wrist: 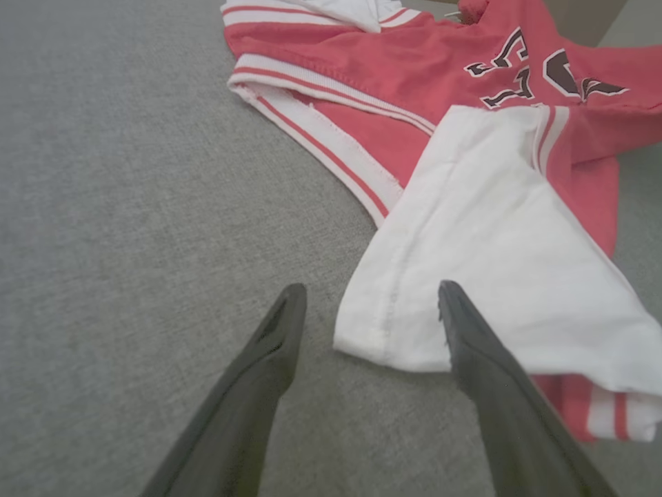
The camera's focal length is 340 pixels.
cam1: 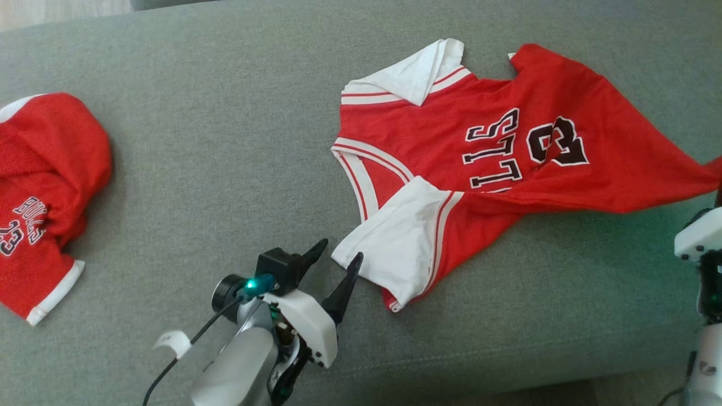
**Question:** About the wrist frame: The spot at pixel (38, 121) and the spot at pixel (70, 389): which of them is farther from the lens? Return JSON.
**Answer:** {"answer": "spot at pixel (38, 121)"}

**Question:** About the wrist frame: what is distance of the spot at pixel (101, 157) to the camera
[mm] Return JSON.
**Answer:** {"answer_mm": 137}

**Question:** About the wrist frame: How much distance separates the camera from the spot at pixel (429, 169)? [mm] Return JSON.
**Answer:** {"answer_mm": 138}

